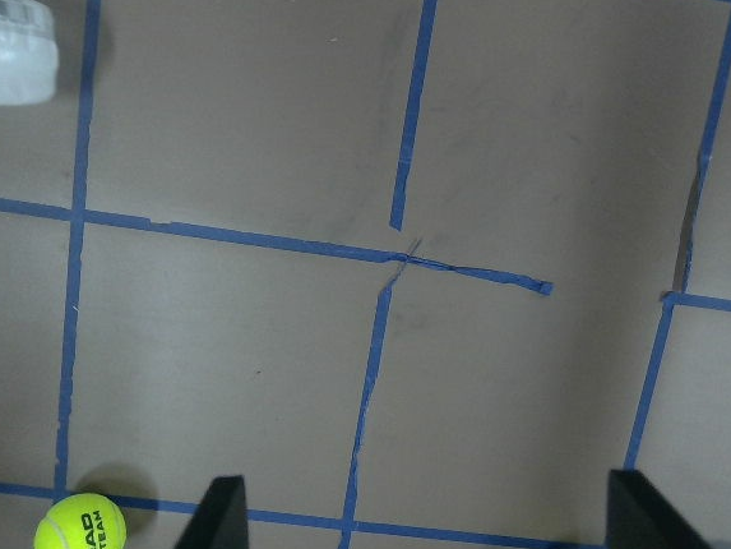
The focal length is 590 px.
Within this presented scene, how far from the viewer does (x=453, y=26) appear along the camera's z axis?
1.441 ft

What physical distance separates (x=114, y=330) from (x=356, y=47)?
288 millimetres

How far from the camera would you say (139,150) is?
44.8 cm

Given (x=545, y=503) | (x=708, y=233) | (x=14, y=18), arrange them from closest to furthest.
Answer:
(x=14, y=18)
(x=708, y=233)
(x=545, y=503)

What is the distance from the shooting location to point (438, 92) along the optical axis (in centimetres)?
44.8

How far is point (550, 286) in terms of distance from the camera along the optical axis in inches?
18.81

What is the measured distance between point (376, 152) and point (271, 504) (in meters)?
0.307

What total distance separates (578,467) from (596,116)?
29.5 centimetres

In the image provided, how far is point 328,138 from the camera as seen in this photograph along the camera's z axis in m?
0.451

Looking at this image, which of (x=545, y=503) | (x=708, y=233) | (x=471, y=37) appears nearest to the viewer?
(x=471, y=37)

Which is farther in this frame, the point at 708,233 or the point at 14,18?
the point at 708,233

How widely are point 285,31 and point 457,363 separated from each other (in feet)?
0.953

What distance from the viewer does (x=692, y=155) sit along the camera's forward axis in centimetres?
46.3

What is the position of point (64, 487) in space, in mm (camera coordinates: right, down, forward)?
(-250, 176, 496)

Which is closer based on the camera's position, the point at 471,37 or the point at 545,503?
the point at 471,37

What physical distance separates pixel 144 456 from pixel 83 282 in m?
0.151

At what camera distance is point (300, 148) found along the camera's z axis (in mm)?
452

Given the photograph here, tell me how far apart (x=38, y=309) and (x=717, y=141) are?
550 millimetres

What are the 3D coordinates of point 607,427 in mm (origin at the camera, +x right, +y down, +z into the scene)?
(208, 131, 504)

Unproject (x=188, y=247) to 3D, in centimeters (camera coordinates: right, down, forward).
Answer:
(-13.8, -2.1, 46.3)

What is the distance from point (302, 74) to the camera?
0.442 meters

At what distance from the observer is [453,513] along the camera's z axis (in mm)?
514

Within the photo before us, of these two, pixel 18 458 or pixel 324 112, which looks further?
pixel 18 458
